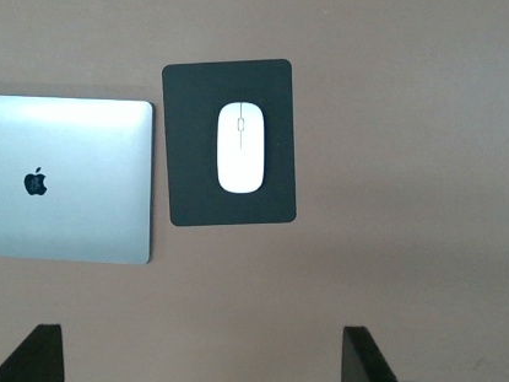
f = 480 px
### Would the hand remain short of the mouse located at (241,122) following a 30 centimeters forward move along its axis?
yes

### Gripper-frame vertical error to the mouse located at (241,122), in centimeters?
up by 8.5 centimeters

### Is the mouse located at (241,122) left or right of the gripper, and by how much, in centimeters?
right by 2.1 centimeters

